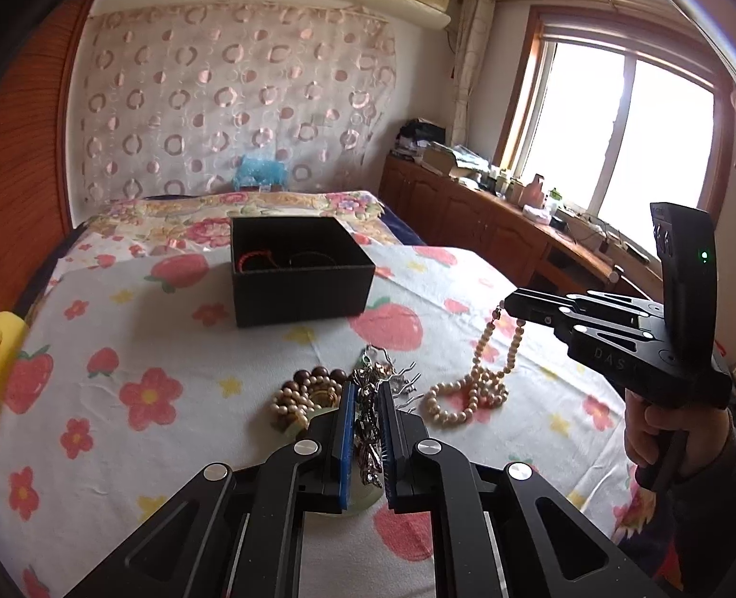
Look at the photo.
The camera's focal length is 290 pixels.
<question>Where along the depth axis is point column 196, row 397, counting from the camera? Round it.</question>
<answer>0.18 meters</answer>
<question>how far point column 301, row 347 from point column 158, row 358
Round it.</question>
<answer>0.13 meters</answer>
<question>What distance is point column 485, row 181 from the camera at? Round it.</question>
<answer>1.72 meters</answer>
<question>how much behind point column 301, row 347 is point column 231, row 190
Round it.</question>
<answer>1.58 meters</answer>
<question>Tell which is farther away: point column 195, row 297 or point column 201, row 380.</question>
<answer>point column 195, row 297</answer>
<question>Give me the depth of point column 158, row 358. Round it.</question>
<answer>0.19 meters</answer>
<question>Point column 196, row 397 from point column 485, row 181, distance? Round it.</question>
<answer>1.97 meters</answer>
